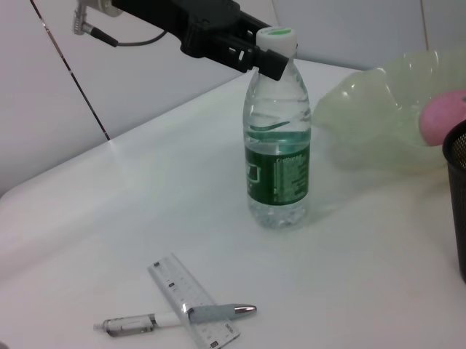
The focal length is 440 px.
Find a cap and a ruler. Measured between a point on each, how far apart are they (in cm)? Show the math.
Cap: pixel (274, 37), depth ≈ 33.6 cm
Ruler: pixel (193, 298), depth ≈ 38.4 cm
Offset across the image ≈ 22.2 cm
Depth offset = 38.4 − 33.6 = 4.8 cm
Straight-line distance = √(offset across the image² + depth offset²) = √(22.2² + 4.8²) = 22.7 cm
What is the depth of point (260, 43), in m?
0.339
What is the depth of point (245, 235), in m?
0.440
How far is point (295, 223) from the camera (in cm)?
41.7
